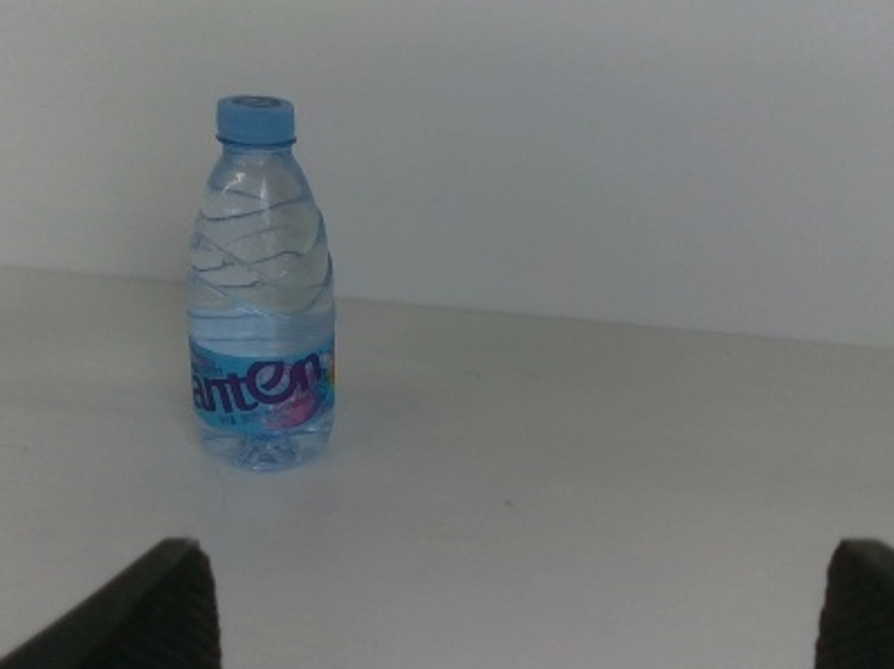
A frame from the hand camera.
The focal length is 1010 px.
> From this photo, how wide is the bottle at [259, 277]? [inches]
2.5 in
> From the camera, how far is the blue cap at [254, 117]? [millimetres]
428 mm
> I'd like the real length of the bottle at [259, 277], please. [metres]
0.171 m
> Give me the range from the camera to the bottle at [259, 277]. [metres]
0.443 m
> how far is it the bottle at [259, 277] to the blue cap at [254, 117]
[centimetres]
6.8 cm
